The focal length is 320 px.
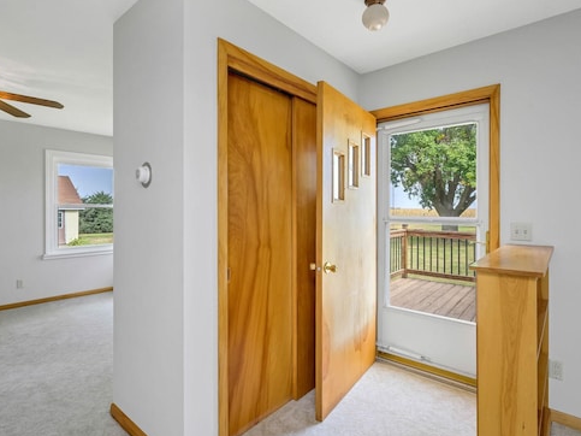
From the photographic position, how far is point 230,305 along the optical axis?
1.78m

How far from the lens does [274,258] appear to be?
6.64ft

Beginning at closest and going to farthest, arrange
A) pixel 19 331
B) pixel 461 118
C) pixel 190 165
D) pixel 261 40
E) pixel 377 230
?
pixel 190 165
pixel 261 40
pixel 461 118
pixel 377 230
pixel 19 331

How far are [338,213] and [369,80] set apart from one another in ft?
4.34

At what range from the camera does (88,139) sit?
497 cm

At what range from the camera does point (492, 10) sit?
1732mm

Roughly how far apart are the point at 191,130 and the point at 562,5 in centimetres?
210

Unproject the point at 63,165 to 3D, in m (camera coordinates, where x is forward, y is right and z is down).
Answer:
(4.83, -3.19, -0.74)

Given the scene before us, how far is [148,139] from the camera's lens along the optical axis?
170 cm

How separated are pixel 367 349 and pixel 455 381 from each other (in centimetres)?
64

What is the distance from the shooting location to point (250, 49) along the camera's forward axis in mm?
1741

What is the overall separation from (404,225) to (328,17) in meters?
1.60

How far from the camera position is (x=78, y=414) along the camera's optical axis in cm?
209

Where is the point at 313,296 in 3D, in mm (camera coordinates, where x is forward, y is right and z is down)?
(2301, 175, 565)

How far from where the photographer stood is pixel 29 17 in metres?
2.01

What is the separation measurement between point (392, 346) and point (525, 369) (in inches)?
65.2

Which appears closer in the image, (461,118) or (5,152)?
(461,118)

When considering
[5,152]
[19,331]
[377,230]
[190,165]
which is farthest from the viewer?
[5,152]

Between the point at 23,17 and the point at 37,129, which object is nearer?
the point at 23,17

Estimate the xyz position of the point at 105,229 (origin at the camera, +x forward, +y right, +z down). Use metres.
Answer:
(5.24, -2.85, 0.18)

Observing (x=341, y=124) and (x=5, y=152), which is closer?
(x=341, y=124)

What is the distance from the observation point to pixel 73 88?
3185mm

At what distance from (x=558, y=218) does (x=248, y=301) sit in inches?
73.4
